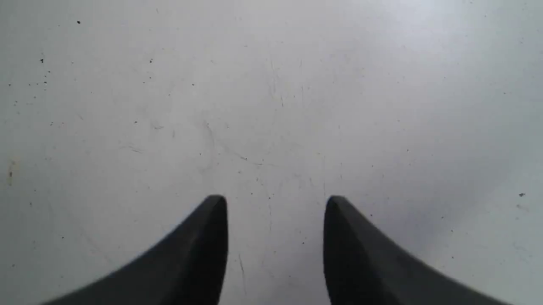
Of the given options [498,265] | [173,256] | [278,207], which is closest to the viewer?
[173,256]

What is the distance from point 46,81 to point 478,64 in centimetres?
33.6

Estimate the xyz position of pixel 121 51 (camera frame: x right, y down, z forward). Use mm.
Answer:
(-123, -73, 307)

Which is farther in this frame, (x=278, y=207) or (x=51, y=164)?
(x=51, y=164)

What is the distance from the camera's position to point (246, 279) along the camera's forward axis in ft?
0.81

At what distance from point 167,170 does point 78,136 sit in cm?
9.2

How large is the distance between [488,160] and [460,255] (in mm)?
54

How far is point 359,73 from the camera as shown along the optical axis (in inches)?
9.32

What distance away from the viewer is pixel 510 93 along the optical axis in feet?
0.68

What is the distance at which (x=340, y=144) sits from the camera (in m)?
0.24

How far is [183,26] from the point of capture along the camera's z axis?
0.944 feet

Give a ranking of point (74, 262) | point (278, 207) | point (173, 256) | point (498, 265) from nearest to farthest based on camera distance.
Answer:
1. point (173, 256)
2. point (498, 265)
3. point (278, 207)
4. point (74, 262)

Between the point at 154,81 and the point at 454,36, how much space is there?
20.9cm

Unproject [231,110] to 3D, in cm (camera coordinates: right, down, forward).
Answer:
(-3.0, -2.3, 26.5)

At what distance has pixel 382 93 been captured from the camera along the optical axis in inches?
9.07

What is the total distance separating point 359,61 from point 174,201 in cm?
16.1

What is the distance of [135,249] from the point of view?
282 millimetres

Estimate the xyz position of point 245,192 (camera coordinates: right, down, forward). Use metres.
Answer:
(-0.019, 0.033, 0.255)

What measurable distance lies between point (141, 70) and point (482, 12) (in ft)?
0.78

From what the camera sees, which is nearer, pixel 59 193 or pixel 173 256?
pixel 173 256

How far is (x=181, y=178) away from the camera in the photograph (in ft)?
0.90

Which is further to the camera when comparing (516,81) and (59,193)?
(59,193)

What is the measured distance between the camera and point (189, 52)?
11.15 inches
